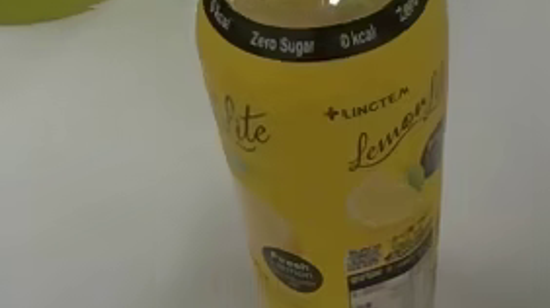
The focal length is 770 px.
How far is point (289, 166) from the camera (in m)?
0.188
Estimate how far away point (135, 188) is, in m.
0.349
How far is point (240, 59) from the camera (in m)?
0.170
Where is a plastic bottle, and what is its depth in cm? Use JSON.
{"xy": [324, 57], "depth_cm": 16.6}
